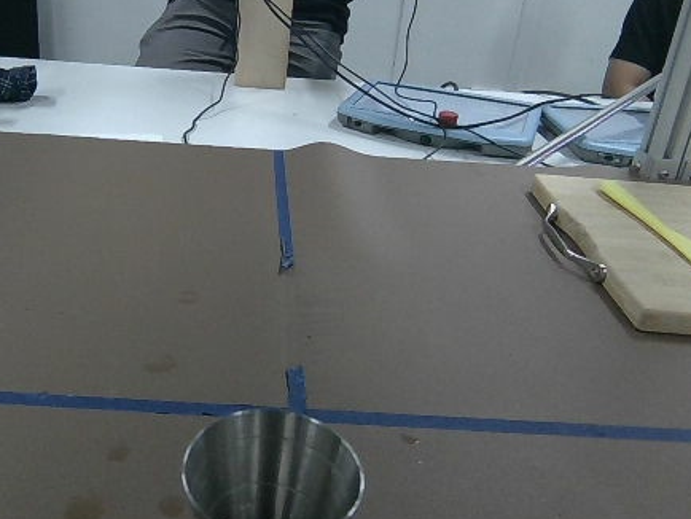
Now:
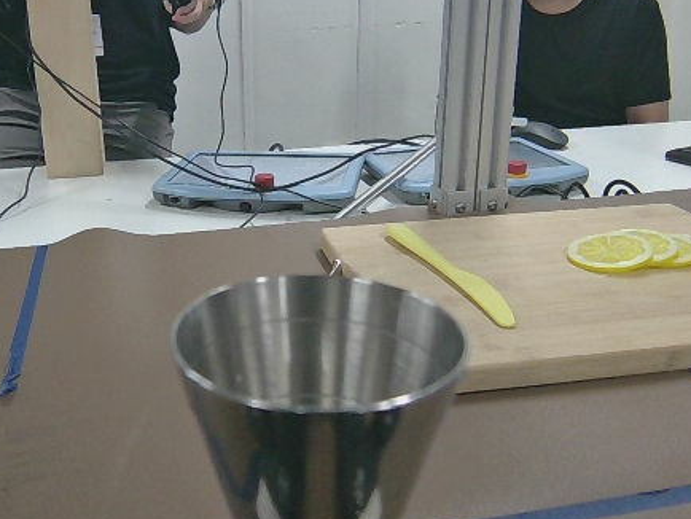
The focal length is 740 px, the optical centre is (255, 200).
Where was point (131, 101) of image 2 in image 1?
[310, 20]
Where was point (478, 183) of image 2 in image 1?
[685, 154]
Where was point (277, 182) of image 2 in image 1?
[460, 121]
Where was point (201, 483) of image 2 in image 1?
[463, 361]
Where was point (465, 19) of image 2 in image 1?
out of view
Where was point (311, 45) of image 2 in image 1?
out of view
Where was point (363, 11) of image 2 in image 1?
out of view
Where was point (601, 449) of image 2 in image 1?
out of view
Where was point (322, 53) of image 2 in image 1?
out of view
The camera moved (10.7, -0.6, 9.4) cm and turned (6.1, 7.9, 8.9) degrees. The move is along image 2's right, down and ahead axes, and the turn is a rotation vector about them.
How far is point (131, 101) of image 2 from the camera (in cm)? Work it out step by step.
Same point in image 1: (310, 20)
Lens distortion: small
With the camera's turn undone = (310, 20) rotated by (-6.1, -7.9, -8.9) degrees = (186, 103)
Parallax in x = 186 - 131 = 55 px
Pixels from centre = 186 - 255 = -69 px
Depth = (focal length * move right - pixels from centre * move ahead) / parallax = (740 * 10.7 - (-69) * 9.4) / 55 = (7918 - (-648.6)) / 55 = 8566.6 / 55 = 155.8 cm
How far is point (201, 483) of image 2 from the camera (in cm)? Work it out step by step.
Same point in image 1: (463, 361)
Lens distortion: small
With the camera's turn undone = (463, 361) rotated by (-6.1, -7.9, -8.9) degrees = (389, 413)
Parallax in x = 389 - 201 = 188 px
Pixels from centre = 389 - 255 = 134 px
Depth = (focal length * move right - pixels from centre * move ahead) / parallax = (740 * 10.7 - 134 * 9.4) / 188 = (7918 - 1259.6) / 188 = 6658.4 / 188 = 35.4 cm
